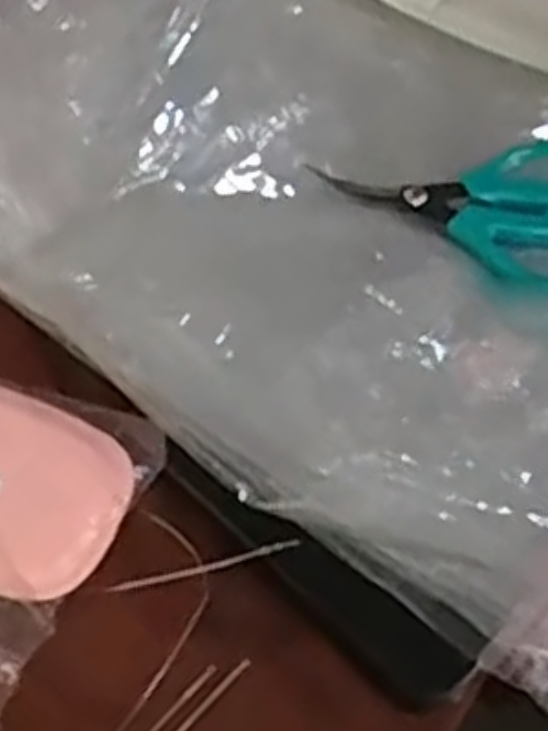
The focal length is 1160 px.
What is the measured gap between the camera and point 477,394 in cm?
42.3

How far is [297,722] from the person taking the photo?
1.310 ft

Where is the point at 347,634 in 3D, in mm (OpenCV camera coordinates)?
(26, 97, 414)

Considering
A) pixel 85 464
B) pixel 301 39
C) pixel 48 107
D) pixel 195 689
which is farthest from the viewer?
pixel 301 39

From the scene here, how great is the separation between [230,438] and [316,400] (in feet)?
0.119

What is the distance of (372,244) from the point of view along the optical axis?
1.656ft

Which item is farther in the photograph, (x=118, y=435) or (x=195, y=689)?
(x=118, y=435)

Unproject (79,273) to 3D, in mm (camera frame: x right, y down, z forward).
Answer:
(-80, -37, 474)

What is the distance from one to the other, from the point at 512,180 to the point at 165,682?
0.889ft

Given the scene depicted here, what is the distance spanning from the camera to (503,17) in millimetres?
571

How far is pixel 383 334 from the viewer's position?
18.14 inches

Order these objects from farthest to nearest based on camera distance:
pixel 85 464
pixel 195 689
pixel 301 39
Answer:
pixel 301 39, pixel 85 464, pixel 195 689

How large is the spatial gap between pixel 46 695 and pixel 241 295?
17.5 centimetres

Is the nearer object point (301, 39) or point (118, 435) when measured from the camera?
point (118, 435)

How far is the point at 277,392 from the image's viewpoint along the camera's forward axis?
1.422ft

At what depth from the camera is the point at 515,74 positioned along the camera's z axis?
55.6 cm

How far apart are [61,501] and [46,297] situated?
0.083 meters

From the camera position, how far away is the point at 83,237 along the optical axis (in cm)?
48.6

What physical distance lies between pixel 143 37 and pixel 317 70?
0.090m

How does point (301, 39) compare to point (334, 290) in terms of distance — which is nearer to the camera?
point (334, 290)

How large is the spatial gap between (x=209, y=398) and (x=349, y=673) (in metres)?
0.111

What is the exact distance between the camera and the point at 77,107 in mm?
511

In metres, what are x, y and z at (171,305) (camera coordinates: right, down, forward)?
(-0.042, -0.025, 0.471)
